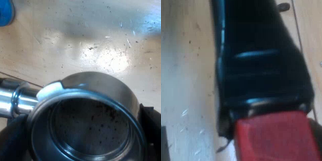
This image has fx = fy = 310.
In camera coordinates, the spot at pixel (190, 22) has a depth of 0.296 m.
From where the picture was taken, the spot at pixel (260, 130) is about 0.082 m away.
The direct distance between the spot at pixel (190, 22) and the dark handle at (256, 43) works out to 0.216 m.
